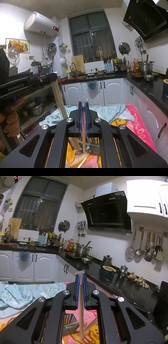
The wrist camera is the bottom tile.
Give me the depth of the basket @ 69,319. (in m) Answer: I'd estimate 0.325 meters.
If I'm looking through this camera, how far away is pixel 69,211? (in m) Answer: Approximately 1.808 meters.
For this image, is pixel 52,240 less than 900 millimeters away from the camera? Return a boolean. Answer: False
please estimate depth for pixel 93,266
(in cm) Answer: It's about 103.2 centimeters away.
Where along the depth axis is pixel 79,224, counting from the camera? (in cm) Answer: Estimated at 185.7 centimeters.
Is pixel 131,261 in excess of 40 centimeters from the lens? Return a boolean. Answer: True
